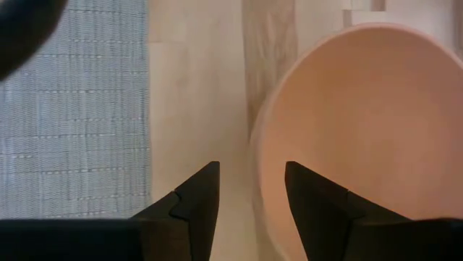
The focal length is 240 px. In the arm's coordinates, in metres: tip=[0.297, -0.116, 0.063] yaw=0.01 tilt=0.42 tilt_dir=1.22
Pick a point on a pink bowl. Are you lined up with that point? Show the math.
Pink bowl: pixel (362, 130)
Spot straight below the gripper: (232, 161)
Gap right in the image ≈ 0.103 m
Gap up in the image ≈ 0.023 m
Image right, in the arm's axes = (cos(yaw), sin(yaw)) = (cos(0.01), sin(0.01)) = (1.000, 0.010)
Image up, in the arm's axes = (-sin(yaw), cos(yaw)) = (-0.010, 1.000)
Move = gap right · image right + gap up · image up = 0.103 · (1.000, 0.010) + 0.023 · (-0.010, 1.000) = (0.103, 0.024) m
New position = tip + move = (0.297, -0.116) + (0.103, 0.024) = (0.400, -0.092) m
Distance to move = √(0.103² + 0.024²) = 0.106 m
Lined up (within 0.02 m)? 0.106 ≥ 0.02, so no
